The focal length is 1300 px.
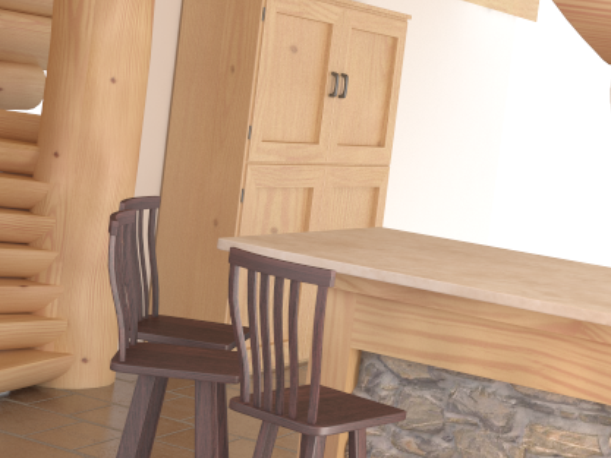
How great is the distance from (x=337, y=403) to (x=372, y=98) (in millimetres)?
5113

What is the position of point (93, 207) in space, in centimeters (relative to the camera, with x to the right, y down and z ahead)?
(-116, -12, 739)

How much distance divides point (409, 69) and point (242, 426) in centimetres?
445

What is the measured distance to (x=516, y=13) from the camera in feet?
40.0

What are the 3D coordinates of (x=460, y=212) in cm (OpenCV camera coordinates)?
(142, -15, 1184)

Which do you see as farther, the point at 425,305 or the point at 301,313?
the point at 301,313

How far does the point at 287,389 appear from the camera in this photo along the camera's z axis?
422cm

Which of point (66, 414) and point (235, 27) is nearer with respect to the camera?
point (66, 414)

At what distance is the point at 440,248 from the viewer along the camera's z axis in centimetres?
510

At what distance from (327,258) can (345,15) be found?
4272 mm

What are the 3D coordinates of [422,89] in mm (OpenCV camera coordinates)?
(976, -1165, 10824)

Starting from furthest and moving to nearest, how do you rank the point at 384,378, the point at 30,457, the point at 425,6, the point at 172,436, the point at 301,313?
the point at 425,6
the point at 301,313
the point at 172,436
the point at 30,457
the point at 384,378

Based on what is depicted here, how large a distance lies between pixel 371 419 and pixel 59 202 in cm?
379

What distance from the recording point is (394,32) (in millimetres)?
9024

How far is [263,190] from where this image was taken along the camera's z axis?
316 inches

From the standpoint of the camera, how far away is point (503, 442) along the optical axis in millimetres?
4291

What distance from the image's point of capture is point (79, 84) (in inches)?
286

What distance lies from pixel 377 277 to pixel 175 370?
2.37ft

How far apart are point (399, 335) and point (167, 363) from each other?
30.4 inches

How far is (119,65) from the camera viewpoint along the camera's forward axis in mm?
7344

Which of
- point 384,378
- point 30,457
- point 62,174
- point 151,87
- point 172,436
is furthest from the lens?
point 151,87

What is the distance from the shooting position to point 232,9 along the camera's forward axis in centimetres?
778

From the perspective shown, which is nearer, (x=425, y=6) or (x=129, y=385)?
(x=129, y=385)
